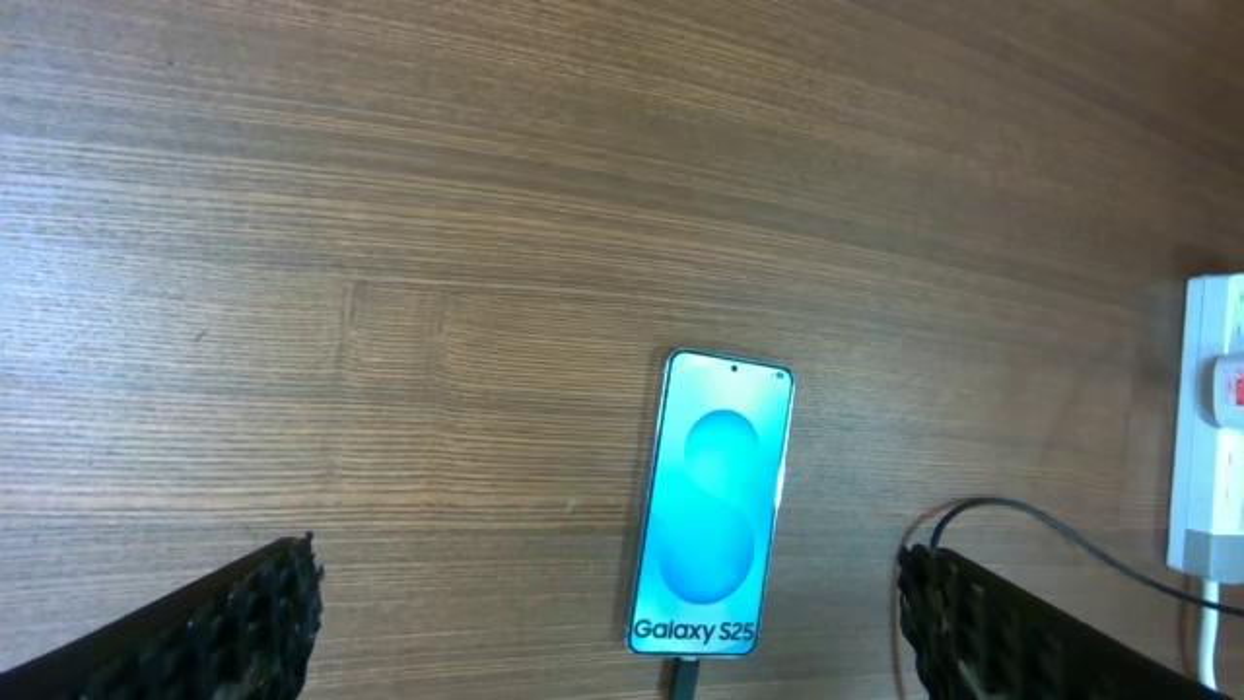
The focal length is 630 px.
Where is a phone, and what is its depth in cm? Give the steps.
Location: (727, 397)
Opposite edges: (691, 656), (733, 359)
Apparent size = √((733 − 691)² + (656 − 359)²) = 300 px
Physical size ≈ 14.4 cm
Depth = focal length × physical size / apparent size = 630 × 14.4 / 300 = 30.2 cm
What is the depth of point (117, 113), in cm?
23.8
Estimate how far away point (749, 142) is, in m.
0.326
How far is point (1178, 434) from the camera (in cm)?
42.8
